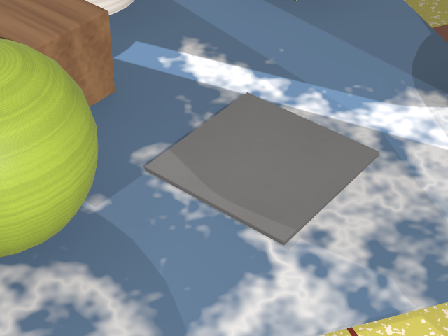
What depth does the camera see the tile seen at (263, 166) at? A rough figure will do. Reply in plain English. The depth is 35 cm.
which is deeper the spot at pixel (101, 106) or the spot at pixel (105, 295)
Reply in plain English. That would be the spot at pixel (101, 106).
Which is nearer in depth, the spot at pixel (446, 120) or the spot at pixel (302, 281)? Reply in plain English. Should be the spot at pixel (302, 281).
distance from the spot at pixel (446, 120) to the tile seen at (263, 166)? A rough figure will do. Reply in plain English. I'd say 9 cm.
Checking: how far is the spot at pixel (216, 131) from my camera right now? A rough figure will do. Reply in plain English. The camera is 37 cm from the spot at pixel (216, 131).
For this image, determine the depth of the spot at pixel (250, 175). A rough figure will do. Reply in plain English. Estimated at 35 cm.
